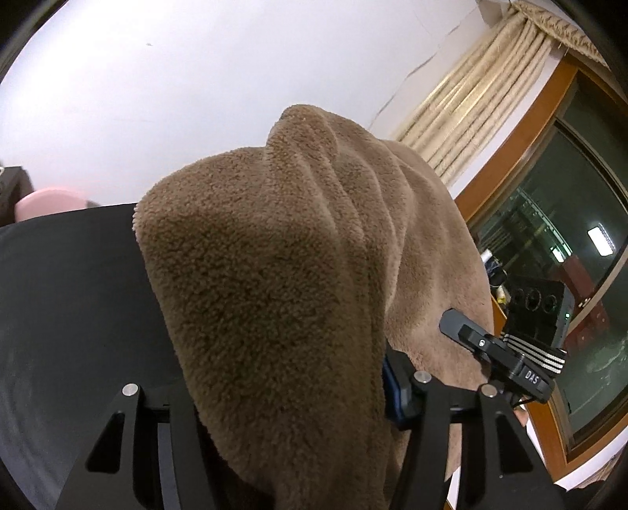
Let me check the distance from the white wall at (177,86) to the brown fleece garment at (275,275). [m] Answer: approx. 0.915 m
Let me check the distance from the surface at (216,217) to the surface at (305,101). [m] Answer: approx. 1.074 m
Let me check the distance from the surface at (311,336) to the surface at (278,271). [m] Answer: approx. 0.020 m
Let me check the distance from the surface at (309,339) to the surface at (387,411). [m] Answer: approx. 0.046 m
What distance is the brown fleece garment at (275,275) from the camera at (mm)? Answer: approx. 64 mm
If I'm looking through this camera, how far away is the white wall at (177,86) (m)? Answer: approx. 0.560 m
